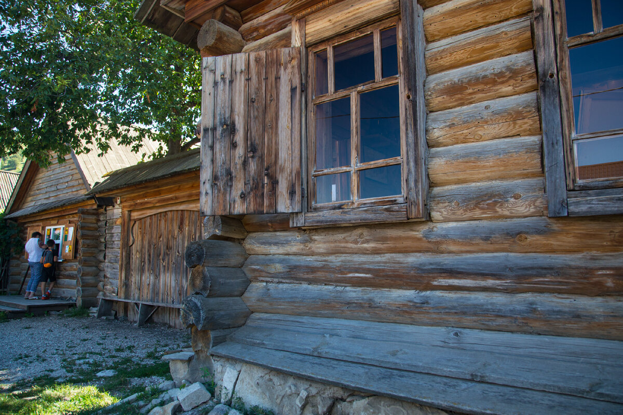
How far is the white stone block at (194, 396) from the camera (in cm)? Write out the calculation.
Endpoints: (181, 406), (208, 391)
Real span ≈ 30.0 cm
Apparent span = √((208 - 181)² + (406 - 391)²) = 31 px
Focal length ≈ 400 px
Distance from the camera = focal length × real span / apparent span = 400 × 30.0 / 31 = 387.1 cm
